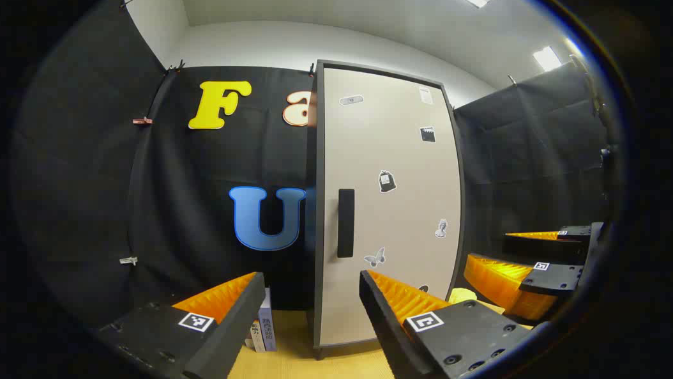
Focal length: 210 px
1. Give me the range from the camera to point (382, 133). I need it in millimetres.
About 432 millimetres from the camera.
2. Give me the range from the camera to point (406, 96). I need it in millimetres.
About 454 millimetres from the camera.
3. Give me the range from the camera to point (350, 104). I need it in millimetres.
About 431 millimetres from the camera.
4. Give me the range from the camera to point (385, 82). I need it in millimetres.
About 452 millimetres from the camera.
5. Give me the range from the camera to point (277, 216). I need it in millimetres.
About 854 millimetres from the camera.
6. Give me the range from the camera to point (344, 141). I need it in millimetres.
About 419 millimetres from the camera.
